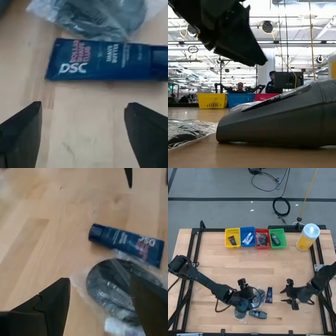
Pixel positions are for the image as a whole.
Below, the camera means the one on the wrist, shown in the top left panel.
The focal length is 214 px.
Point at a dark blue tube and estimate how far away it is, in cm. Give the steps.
Location: (109, 62)
Edges: (111, 79), (111, 41)
Span in pixels = 79 - 41 = 38 px
Actual span ≈ 3.1 cm
Distance = focal length · actual span / span in pixels = 214 · 3.1 / 38 = 17.5 cm
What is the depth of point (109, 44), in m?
0.17
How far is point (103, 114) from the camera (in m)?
0.17
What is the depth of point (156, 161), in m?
0.08
